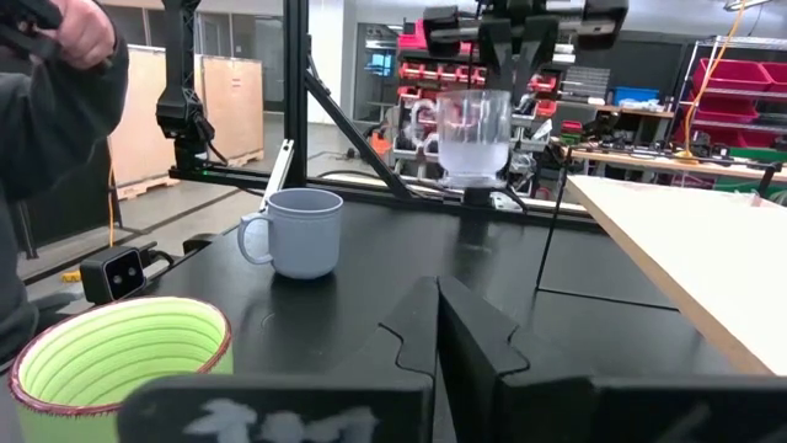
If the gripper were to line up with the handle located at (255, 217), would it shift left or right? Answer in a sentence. Relative to the gripper, the handle located at (255, 217) is on the left.
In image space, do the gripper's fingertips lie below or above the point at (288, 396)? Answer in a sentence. In the image, the gripper's fingertips are above the point at (288, 396).
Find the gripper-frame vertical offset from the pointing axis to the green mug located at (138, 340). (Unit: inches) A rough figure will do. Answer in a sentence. The gripper's vertical error to the green mug located at (138, 340), expressed in its own frame, is 3 inches down.
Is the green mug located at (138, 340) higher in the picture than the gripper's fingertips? No.
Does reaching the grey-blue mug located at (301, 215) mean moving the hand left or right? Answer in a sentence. Compared with the jaws, the grey-blue mug located at (301, 215) is off to the left.
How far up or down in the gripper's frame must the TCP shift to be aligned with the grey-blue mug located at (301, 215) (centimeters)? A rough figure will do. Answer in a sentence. The gripper's vertical error to the grey-blue mug located at (301, 215), expressed in its own frame, is 9 centimeters down.
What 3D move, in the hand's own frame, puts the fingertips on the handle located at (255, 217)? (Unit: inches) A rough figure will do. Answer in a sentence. In the end effector's frame, the offset from the fingertips to the handle located at (255, 217) is 7 inches left, 4 inches down and 13 inches forward.
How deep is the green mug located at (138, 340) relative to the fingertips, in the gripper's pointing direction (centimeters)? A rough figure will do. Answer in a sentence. Projected onto the approach axis, the distance from the fingertips to the green mug located at (138, 340) comes to 9 centimeters.
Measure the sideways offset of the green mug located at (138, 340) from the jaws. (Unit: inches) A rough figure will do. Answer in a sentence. The side-to-side move that centers the gripper on the green mug located at (138, 340) is 6 inches left.
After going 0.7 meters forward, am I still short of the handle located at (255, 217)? no
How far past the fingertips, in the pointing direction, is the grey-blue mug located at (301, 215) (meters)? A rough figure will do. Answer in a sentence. Along the gripper's pointing direction, the grey-blue mug located at (301, 215) lies ahead of the fingertips by 0.31 meters.
